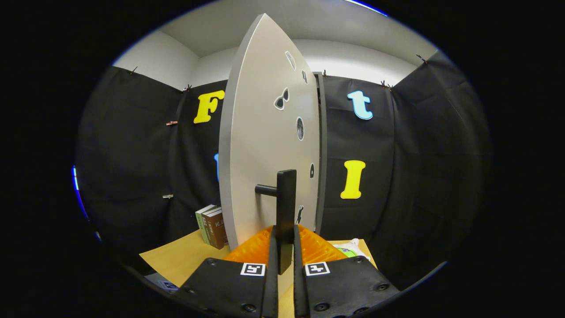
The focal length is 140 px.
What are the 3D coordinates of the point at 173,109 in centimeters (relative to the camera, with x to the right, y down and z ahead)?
(-95.3, -53.2, 85.2)

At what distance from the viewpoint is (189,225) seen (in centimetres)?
91.6

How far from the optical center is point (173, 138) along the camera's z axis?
2.910 feet

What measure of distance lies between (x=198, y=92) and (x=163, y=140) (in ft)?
1.754

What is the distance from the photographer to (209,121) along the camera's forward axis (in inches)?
35.41

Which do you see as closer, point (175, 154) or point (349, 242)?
point (349, 242)

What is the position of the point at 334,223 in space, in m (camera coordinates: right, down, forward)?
(0.350, 0.496, 0.944)

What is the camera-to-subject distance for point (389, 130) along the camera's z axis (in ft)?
2.785

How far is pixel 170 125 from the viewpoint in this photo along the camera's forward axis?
84.6cm

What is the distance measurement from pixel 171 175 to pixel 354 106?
1515mm

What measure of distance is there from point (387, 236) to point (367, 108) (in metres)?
1.132

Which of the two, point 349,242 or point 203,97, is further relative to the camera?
point 203,97

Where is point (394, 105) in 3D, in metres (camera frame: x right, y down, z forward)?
(0.852, -0.536, 0.814)

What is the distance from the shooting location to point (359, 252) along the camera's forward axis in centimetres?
52.0

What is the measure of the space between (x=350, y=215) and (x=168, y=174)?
1432 mm

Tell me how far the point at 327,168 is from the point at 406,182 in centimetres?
59.8

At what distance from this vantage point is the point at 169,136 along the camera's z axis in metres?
0.859

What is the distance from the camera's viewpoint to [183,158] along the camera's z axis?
0.923 metres

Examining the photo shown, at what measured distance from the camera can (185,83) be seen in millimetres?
1035

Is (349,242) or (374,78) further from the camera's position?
(374,78)

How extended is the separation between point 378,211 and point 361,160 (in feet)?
1.549
